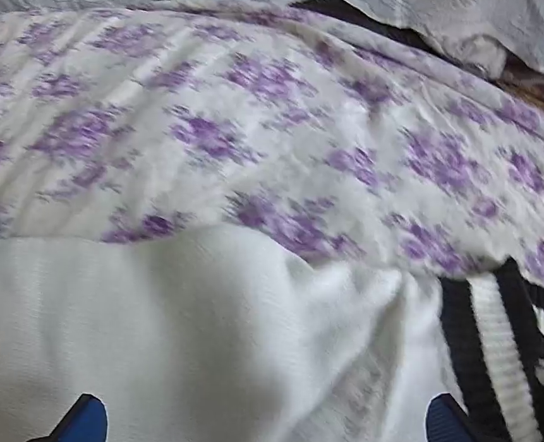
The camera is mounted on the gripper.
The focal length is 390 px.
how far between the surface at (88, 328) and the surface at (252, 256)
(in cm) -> 7.8 centimetres
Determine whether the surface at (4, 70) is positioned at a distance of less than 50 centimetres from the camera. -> yes
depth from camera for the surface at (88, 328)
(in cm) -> Close to 14.7 centimetres.
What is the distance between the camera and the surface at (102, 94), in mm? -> 277 millimetres, roughly.
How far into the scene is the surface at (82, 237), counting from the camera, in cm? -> Close to 17.9 centimetres.
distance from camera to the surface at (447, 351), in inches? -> The camera is 6.7 inches from the surface at (447, 351).
